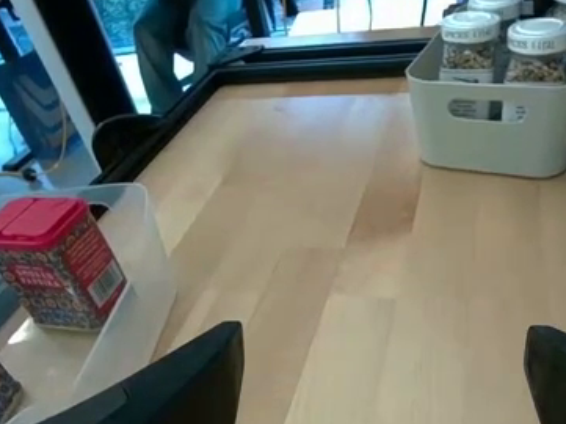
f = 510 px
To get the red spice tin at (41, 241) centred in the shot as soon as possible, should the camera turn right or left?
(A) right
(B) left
(B)
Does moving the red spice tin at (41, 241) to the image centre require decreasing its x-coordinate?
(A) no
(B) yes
(A)
